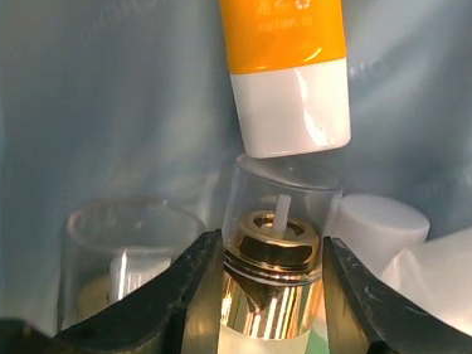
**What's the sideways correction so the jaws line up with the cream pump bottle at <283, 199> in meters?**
0.002 m to the right

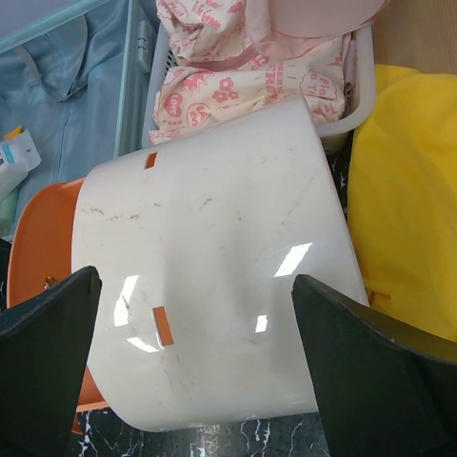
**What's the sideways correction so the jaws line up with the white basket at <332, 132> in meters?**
0.135 m to the right

